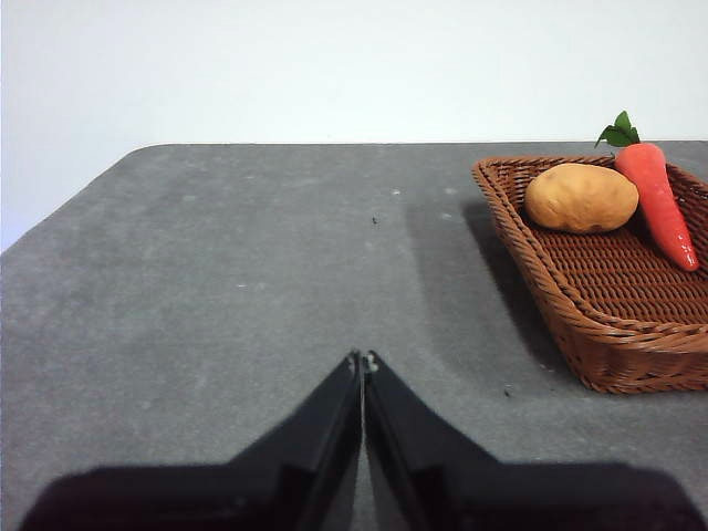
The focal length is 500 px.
- the spot at pixel (x=648, y=281) camera depth: 38.5 cm
- the spot at pixel (x=139, y=309) / the spot at pixel (x=387, y=99) distance: 48.3 cm
- the spot at pixel (x=29, y=19) depth: 64.8 cm
- depth of the spot at pixel (x=168, y=448): 26.3 cm
- the spot at pixel (x=460, y=412) observed depth: 28.6 cm
- Euclidean the spot at pixel (x=648, y=281)–the spot at pixel (x=460, y=412): 20.3 cm
